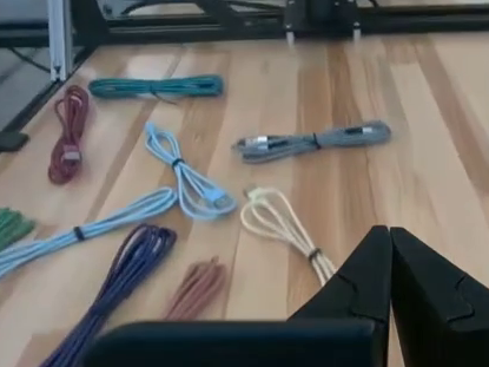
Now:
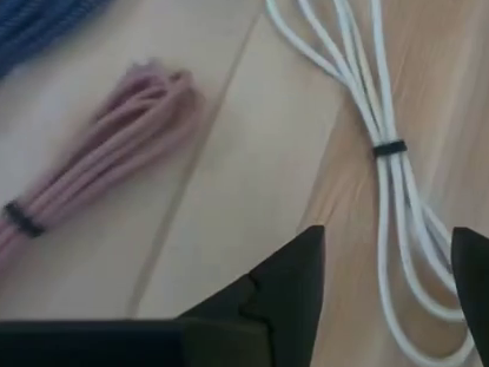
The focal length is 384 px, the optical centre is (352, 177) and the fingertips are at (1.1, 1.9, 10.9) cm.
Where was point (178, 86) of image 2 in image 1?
[214, 264]
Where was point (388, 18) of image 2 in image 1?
[296, 210]
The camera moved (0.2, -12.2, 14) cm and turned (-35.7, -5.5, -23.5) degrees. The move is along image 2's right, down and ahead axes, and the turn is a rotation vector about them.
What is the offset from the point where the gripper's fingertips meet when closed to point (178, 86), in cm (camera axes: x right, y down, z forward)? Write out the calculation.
Match in image 1: (214, 264)
Lens distortion: small
Corrected for the turn = (214, 264) rotated by (35.7, 5.5, 23.5) degrees = (270, -40)
Disparity in y = -40 - 86 = -126 px
Pixels from centre = -40 - 177 = -217 px
Depth = (focal length * move down - pixels from centre * move ahead) / disparity = (384 * (-12.2) - (-217) * 14) / (-126) = (-4684.8 - (-3038)) / (-126) = -1646.8 / (-126) = 13.1 cm
Right of the camera = (x - centre x) * depth / focal length = (178 - 352) * 13.1 / 384 = -5.9 cm
Down from the camera = (y - centre y) * depth / focal length = (86 - 177) * 13.1 / 384 = -3.1 cm
Offset = (right, down, depth) - fingertips = (-5.9, -3.1, 13.1) - (1.1, 1.9, 10.9) = (-7.0, -5.0, 2.2) cm
Between the fingers? no
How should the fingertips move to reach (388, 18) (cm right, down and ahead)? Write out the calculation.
Match in image 1: (296, 210)
Lens distortion: small
Corrected for the turn = (296, 210) rotated by (35.7, 5.5, 23.5) degrees = (373, -66)
Disparity in y = -66 - 18 = -84 px
Pixels from centre = -66 - 177 = -243 px
Depth = (focal length * move down - pixels from centre * move ahead) / disparity = (384 * (-12.2) - (-243) * 14) / (-84) = (-4684.8 - (-3402)) / (-84) = -1282.8 / (-84) = 15.3 cm
Right of the camera = (x - centre x) * depth / focal length = (388 - 352) * 15.3 / 384 = 1.4 cm
Down from the camera = (y - centre y) * depth / focal length = (18 - 177) * 15.3 / 384 = -6.3 cm
Offset = (right, down, depth) - fingertips = (1.4, -6.3, 15.3) - (1.1, 1.9, 10.9) = (0.3, -8.2, 4.4) cm
Between the fingers? no
